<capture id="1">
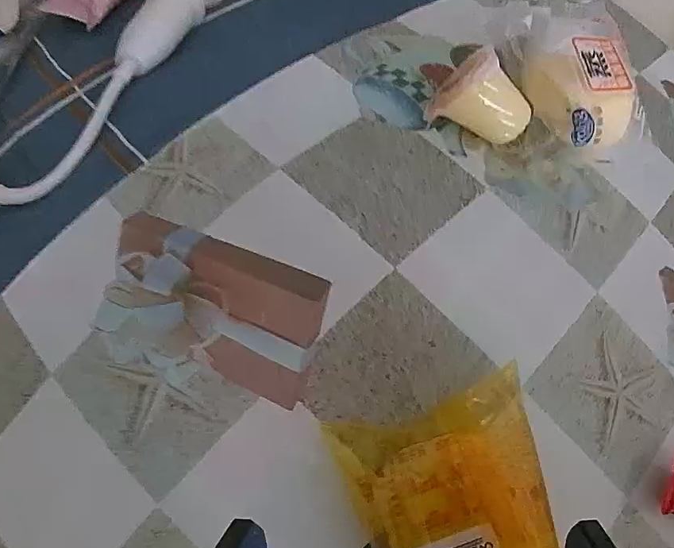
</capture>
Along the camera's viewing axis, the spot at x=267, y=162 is 20.7 centimetres out.
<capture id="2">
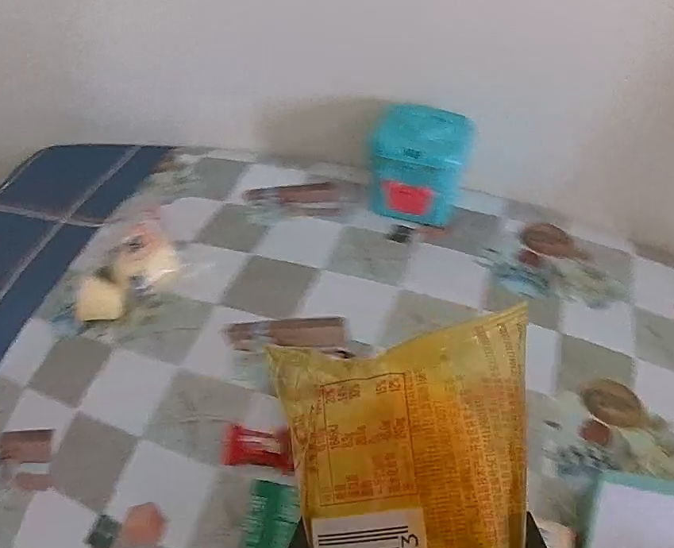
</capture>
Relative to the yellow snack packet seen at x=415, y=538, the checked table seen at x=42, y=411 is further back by 24.9 centimetres.
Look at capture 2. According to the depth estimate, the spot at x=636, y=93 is 34.8 centimetres from the camera.
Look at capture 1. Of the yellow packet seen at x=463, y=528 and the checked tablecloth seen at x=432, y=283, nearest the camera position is the yellow packet.
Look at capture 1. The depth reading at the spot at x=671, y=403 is 17.2 centimetres.
